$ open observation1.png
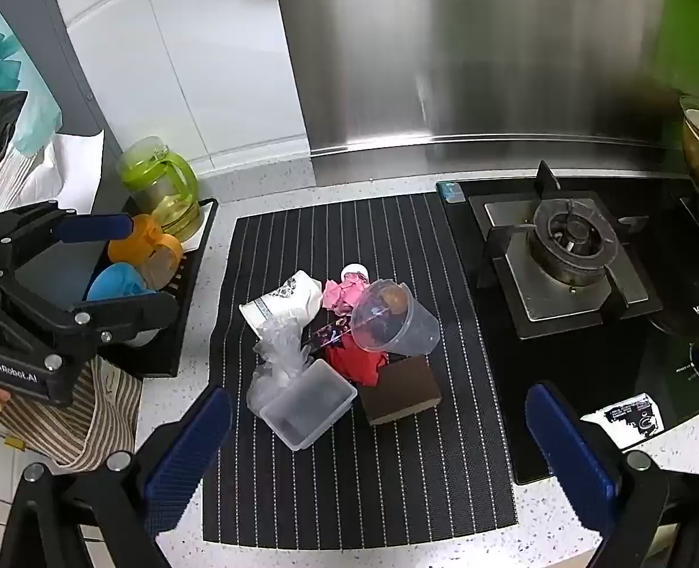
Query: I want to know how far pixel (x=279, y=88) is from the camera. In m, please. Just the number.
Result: 0.413
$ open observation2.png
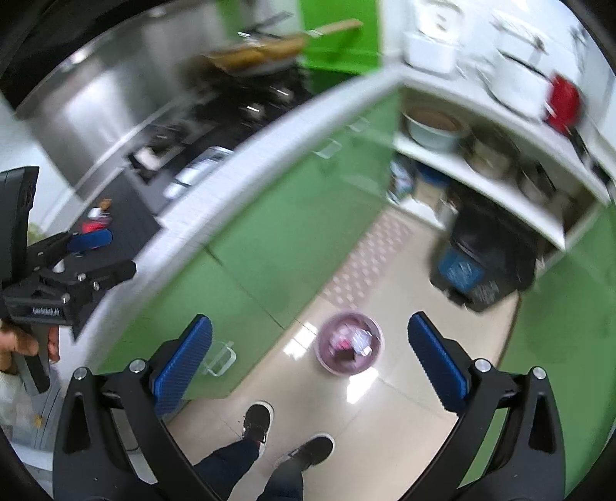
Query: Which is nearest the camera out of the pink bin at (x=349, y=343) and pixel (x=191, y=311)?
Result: pixel (x=191, y=311)
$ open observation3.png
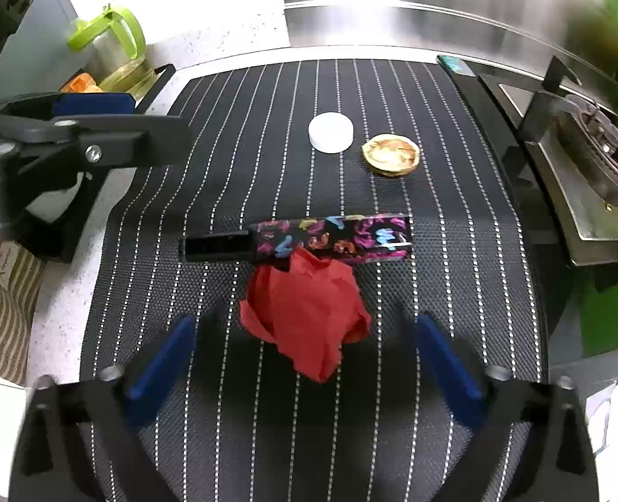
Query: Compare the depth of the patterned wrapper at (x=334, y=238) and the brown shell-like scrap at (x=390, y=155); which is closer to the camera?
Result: patterned wrapper
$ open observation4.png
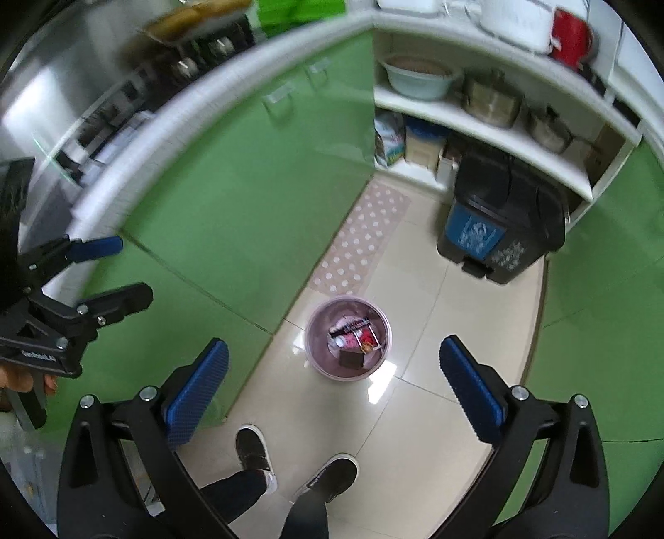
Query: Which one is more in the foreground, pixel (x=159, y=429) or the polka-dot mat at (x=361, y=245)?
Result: pixel (x=159, y=429)
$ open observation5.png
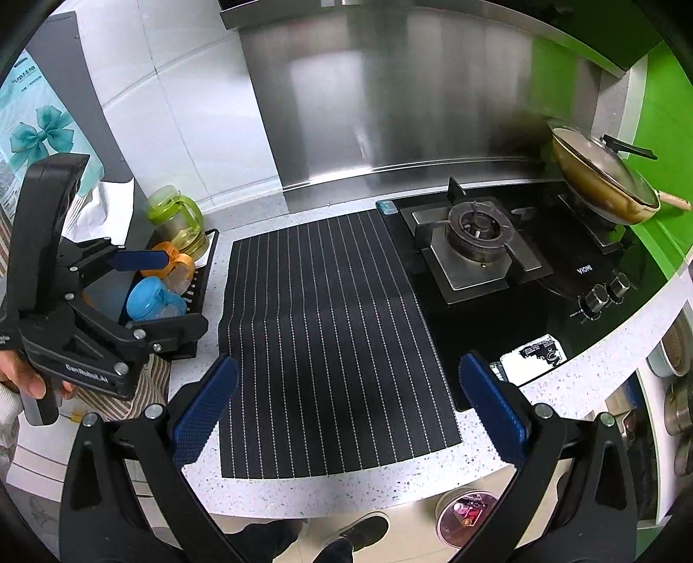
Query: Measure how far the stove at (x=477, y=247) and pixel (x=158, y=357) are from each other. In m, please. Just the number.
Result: 0.535
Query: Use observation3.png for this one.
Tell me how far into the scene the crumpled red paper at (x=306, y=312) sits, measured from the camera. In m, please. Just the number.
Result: 0.094
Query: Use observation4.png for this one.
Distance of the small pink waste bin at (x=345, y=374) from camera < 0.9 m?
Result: yes
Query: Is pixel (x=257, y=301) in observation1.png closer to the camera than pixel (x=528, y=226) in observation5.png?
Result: yes
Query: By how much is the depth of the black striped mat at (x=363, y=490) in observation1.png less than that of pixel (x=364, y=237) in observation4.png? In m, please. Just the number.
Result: 0.750
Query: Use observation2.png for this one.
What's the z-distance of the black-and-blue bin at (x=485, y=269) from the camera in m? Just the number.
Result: 0.669
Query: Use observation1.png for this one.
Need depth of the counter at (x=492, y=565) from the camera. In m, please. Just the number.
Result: 0.222
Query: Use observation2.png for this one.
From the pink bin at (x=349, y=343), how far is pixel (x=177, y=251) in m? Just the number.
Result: 0.708
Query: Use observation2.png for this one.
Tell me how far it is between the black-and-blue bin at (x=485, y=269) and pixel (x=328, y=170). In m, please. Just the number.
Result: 0.646
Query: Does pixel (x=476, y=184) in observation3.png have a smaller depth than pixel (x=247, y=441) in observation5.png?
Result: yes
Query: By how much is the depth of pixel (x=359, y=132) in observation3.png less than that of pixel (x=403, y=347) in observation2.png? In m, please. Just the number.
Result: 0.699
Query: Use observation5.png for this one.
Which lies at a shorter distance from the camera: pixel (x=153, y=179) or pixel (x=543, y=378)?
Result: pixel (x=543, y=378)
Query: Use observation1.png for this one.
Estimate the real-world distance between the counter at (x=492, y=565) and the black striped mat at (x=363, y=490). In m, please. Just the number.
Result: 0.143
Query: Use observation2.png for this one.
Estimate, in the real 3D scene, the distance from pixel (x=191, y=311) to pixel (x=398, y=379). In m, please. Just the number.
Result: 0.835
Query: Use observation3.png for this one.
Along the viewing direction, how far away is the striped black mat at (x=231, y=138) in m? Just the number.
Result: 0.206
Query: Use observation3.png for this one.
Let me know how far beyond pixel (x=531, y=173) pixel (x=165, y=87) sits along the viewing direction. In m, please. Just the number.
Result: 0.119
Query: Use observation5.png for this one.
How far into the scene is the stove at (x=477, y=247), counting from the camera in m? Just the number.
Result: 0.376
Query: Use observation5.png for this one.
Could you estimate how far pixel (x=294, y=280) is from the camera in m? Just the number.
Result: 0.430
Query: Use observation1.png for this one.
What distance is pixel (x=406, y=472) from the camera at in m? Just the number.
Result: 0.290
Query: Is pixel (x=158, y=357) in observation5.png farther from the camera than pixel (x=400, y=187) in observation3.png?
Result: yes
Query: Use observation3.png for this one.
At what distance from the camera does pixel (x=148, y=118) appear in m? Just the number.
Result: 0.071
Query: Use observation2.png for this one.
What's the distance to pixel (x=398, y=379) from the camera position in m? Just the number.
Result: 0.820
